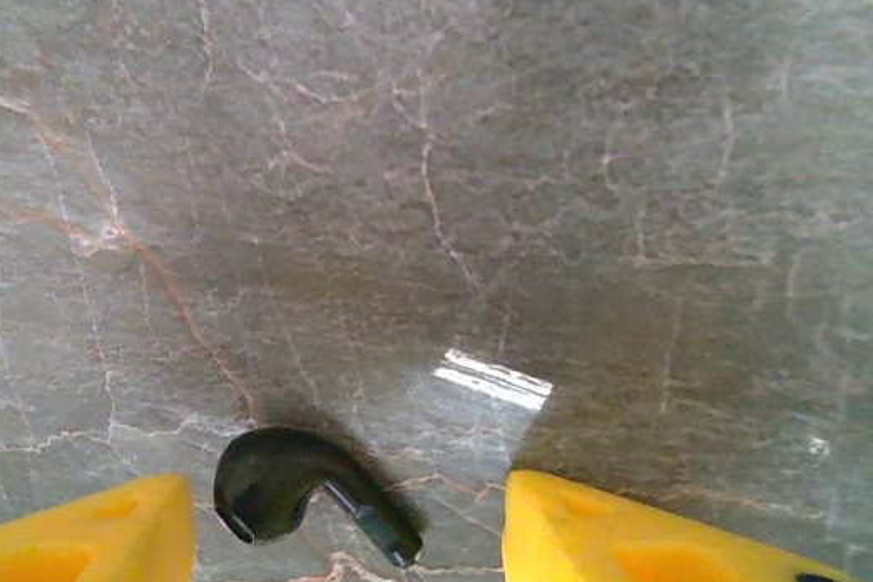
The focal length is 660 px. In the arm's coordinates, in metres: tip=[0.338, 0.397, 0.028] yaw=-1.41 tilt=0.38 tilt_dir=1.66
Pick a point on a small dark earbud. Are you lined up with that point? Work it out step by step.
Small dark earbud: at (273, 469)
Spot straight below the gripper: (358, 483)
Gap right in the image: about -0.012 m
Gap up in the image: about 0.004 m
Image right, in the arm's axes = (cos(yaw), sin(yaw)) = (cos(-1.41), sin(-1.41)) = (0.160, -0.987)
Image up, in the arm's axes = (-sin(yaw), cos(yaw)) = (0.987, 0.160)
Move = gap right * image right + gap up * image up = -0.012 * (0.160, -0.987) + 0.004 * (0.987, 0.160) = (0.002, 0.012) m
Goal = tip + move = (0.338, 0.397) + (0.002, 0.012) = (0.340, 0.409) m
Distance to move = sqrt(0.002^2 + 0.012^2) = 0.012 m
Lined up (within 0.02 m)? 0.012 < 0.02, so yes
